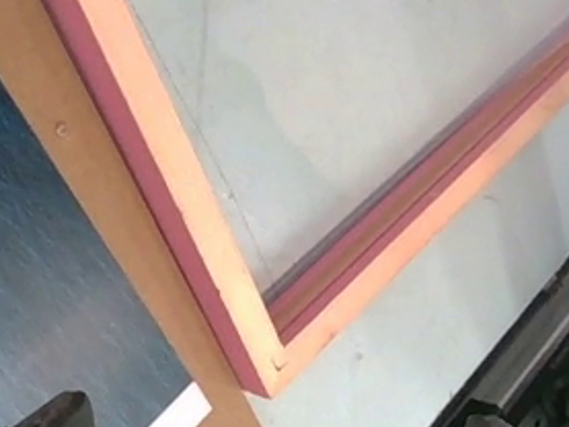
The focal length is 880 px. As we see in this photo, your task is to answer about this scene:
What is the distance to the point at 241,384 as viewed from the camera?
0.349 meters

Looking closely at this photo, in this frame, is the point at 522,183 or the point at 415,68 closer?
the point at 415,68

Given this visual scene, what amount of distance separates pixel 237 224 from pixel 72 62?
0.297ft

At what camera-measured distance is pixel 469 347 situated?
1.531 feet

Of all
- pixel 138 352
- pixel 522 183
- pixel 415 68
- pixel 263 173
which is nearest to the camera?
pixel 138 352

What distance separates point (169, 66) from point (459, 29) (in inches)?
6.68

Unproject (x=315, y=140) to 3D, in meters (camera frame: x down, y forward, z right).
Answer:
(-0.029, 0.370, 0.013)

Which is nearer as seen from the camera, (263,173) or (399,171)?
(263,173)

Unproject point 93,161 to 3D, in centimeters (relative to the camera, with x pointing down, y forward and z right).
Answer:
(-1.7, 29.8, -6.3)

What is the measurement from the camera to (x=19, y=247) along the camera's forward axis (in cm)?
28.1

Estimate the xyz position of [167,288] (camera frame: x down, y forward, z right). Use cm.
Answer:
(2.8, 32.3, -4.3)

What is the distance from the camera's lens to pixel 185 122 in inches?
12.74

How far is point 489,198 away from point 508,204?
0.062 ft

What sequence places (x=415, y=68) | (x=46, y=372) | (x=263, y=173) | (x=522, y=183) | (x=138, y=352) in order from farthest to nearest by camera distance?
(x=522, y=183) > (x=415, y=68) > (x=263, y=173) > (x=138, y=352) > (x=46, y=372)

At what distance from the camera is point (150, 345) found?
32.0 centimetres

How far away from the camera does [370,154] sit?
15.57 inches

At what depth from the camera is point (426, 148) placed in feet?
1.382

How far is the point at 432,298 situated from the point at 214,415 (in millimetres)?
144

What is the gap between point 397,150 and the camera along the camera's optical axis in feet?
1.336

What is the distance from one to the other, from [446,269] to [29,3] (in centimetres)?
24.9

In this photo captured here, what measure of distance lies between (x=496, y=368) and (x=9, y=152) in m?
0.312

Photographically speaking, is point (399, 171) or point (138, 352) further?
point (399, 171)

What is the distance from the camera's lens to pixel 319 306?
0.363 meters
